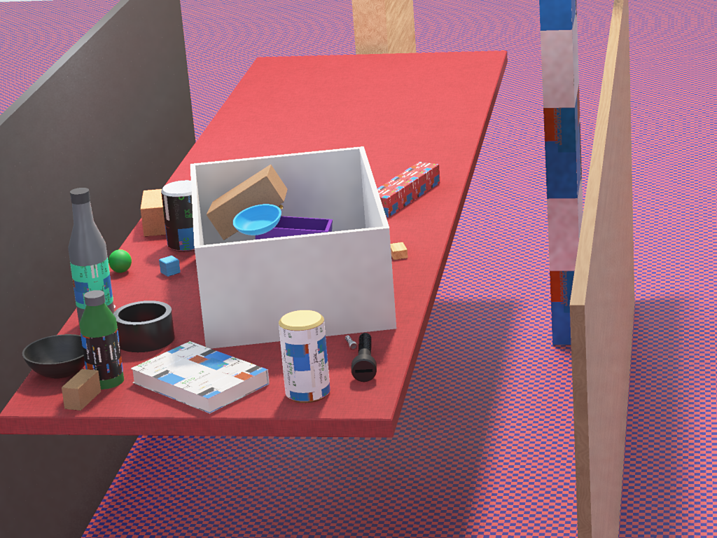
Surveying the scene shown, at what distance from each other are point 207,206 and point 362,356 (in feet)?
1.986

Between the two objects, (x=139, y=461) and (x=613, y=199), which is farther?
(x=139, y=461)

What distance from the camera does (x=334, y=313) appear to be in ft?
9.884

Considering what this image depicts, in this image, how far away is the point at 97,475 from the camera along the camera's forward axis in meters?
3.880

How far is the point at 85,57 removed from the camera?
150.33 inches

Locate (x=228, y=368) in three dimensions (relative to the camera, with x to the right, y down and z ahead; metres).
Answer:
(-0.194, 0.149, 2.882)

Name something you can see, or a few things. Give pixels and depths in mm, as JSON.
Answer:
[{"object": "bolt", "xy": [364, 360], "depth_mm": 2847}]

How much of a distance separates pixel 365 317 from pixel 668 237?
2130 mm

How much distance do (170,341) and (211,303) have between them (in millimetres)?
108

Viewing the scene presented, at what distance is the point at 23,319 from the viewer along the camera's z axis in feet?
11.353

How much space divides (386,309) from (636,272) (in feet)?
6.215

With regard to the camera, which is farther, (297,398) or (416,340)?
(416,340)

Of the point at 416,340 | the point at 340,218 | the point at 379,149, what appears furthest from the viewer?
the point at 379,149

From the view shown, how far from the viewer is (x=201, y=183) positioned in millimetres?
3326

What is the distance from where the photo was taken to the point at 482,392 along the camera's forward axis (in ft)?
13.898

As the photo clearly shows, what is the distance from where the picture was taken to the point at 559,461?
3.919 metres

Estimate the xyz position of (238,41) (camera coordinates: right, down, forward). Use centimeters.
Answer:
(-43.9, -83.1, 706.6)

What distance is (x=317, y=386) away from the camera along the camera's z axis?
2802mm
